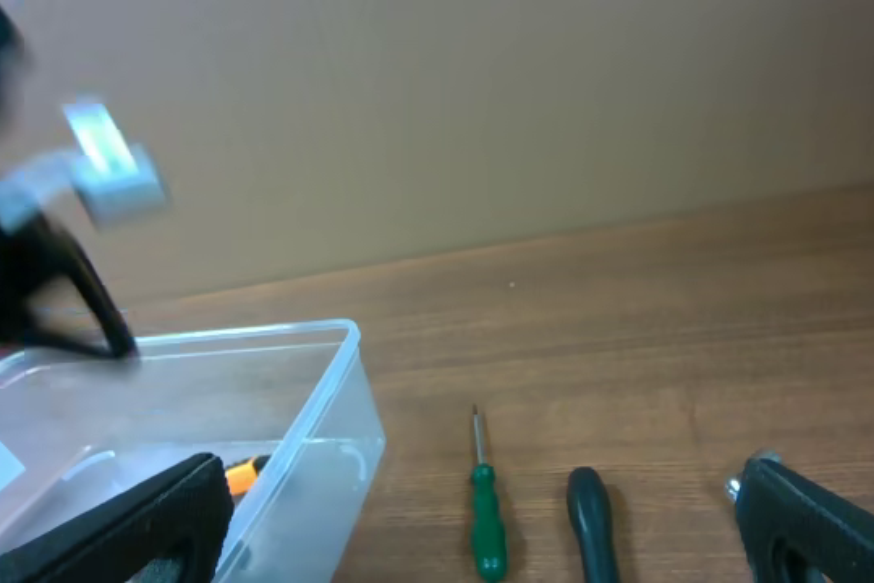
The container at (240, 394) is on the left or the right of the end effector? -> left
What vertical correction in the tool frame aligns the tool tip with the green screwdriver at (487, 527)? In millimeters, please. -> 164 mm down
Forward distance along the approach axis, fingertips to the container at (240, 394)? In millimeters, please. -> 242 mm
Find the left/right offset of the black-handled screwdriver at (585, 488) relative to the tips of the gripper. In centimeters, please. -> 5.4 cm right
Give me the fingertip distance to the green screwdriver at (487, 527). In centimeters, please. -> 21.1 cm
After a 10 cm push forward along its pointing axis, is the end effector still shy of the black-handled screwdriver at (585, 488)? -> yep
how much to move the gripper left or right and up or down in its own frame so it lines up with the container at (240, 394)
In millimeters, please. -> 180 mm left / 156 mm down
